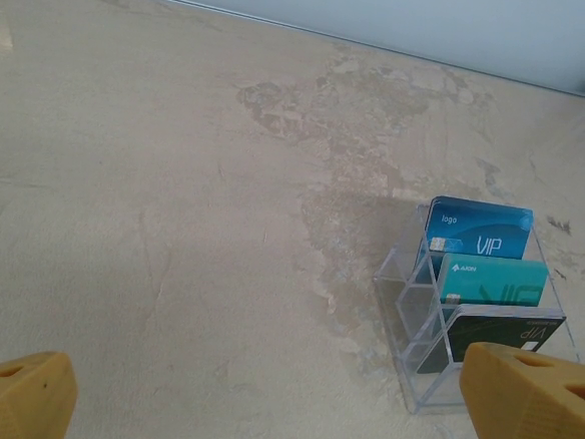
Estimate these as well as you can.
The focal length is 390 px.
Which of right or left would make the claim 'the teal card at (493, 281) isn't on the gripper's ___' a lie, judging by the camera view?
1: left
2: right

2

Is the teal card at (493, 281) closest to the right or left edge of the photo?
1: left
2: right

2

